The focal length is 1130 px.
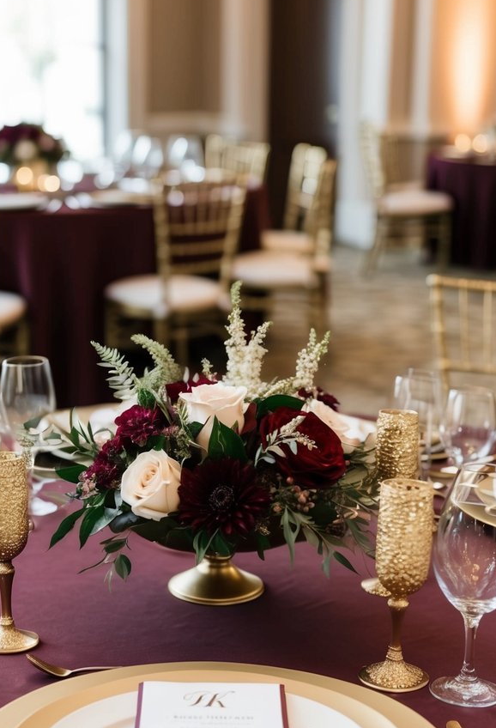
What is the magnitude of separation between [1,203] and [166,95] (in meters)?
5.55

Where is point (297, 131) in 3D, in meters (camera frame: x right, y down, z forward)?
(0.43, -2.04, 10.12)

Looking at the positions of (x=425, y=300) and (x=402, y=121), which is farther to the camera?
(x=402, y=121)

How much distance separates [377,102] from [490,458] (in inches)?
311

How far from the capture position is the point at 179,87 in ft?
32.3

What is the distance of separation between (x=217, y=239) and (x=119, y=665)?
409 centimetres

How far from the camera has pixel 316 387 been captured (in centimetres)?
131

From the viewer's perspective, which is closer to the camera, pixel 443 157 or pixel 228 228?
pixel 228 228

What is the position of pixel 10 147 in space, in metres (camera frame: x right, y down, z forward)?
(-1.05, -0.96, 5.04)

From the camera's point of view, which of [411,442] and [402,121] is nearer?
[411,442]

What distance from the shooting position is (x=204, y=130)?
33.2 feet

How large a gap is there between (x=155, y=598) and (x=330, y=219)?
8.82 m

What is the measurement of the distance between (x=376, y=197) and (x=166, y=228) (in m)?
3.89

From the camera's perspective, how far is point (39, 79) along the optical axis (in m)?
8.85

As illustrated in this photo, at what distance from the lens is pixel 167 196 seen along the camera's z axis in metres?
4.81

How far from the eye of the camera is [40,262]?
14.4 ft

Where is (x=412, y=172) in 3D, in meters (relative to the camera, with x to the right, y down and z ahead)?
(1.36, -1.58, 9.48)

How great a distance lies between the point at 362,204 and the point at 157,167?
13.5ft

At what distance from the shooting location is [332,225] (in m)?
9.89

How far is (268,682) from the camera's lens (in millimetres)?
973

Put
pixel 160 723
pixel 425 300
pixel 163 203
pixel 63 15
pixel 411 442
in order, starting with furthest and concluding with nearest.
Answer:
pixel 63 15, pixel 425 300, pixel 163 203, pixel 411 442, pixel 160 723

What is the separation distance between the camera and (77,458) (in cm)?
120

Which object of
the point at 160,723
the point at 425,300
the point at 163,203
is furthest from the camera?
the point at 425,300
